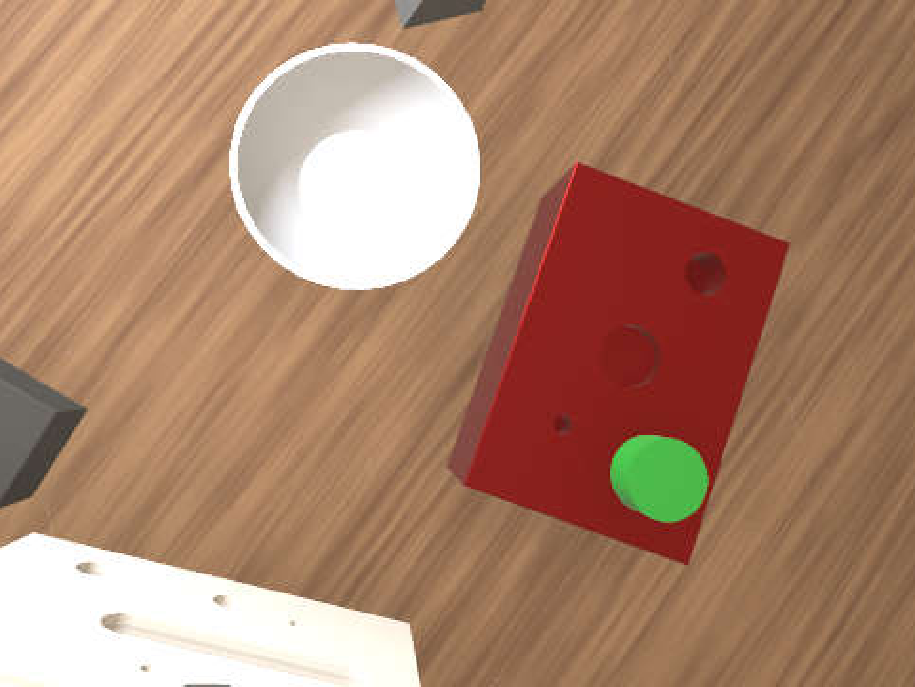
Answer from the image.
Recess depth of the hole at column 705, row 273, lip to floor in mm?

14

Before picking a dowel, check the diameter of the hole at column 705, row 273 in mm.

16

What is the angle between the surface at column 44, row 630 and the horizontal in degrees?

90

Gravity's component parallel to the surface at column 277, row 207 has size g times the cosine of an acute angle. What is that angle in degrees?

40

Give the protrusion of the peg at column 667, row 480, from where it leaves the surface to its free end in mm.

16

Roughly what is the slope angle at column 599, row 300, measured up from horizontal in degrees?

0

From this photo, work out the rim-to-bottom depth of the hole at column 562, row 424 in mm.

9

